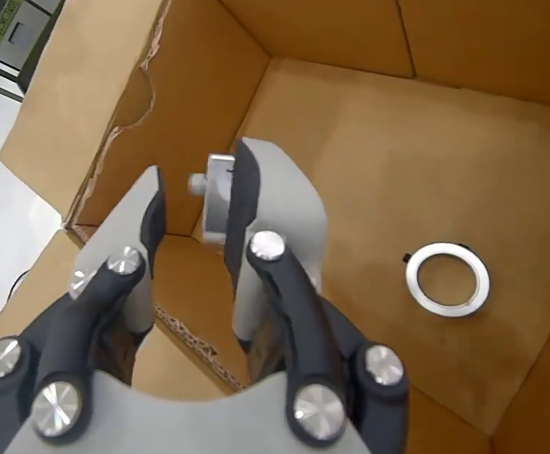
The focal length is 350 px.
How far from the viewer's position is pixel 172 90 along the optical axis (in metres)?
0.263

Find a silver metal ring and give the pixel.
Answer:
(447, 280)

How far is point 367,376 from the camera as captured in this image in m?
0.076

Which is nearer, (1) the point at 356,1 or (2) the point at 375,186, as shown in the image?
(1) the point at 356,1

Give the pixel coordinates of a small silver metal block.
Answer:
(218, 201)

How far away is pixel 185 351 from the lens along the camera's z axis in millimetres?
189

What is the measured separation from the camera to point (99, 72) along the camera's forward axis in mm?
240

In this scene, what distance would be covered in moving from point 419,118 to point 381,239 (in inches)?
4.05

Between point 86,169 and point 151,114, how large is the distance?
68 millimetres

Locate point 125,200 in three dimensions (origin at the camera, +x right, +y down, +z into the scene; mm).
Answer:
(-46, -8, 100)

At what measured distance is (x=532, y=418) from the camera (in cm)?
22.0

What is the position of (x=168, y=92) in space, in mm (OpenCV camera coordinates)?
(-87, -111, 262)

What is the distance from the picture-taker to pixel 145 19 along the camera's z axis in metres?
0.226

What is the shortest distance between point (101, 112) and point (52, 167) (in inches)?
2.64

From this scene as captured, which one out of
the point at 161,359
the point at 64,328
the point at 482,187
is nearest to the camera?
the point at 64,328

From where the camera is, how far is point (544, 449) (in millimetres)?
189

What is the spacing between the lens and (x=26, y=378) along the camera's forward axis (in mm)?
62

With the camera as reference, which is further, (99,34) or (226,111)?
(226,111)

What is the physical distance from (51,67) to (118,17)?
0.271 feet
